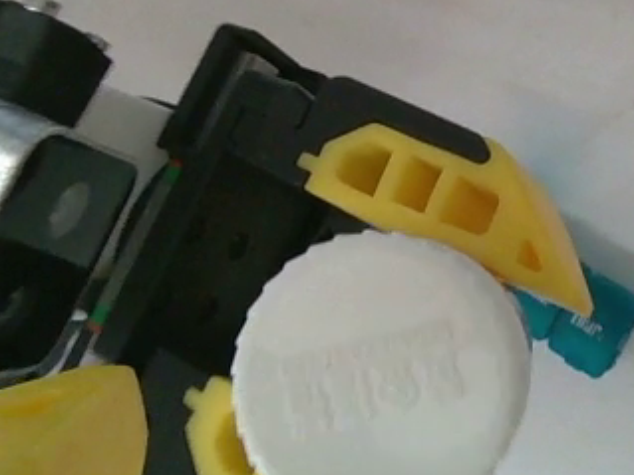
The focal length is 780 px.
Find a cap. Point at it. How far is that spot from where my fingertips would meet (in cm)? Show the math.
Where the fingertips would meet: pixel (444, 406), depth ≈ 9.4 cm
Cap: pixel (382, 360), depth ≈ 10.8 cm
Forward = object depth - fingertip depth = 10.8 - 9.4 = 1.4 cm
Right of the fingertips ≈ -0.8 cm
Down from the fingertips ≈ -0.1 cm
Straight-line distance = √(forward² + right² + down²) = √(1.4² + (-0.8)² + (-0.1)²) = 1.6 cm
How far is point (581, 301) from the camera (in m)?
0.16
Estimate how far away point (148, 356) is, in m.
0.17
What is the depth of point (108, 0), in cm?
55.0
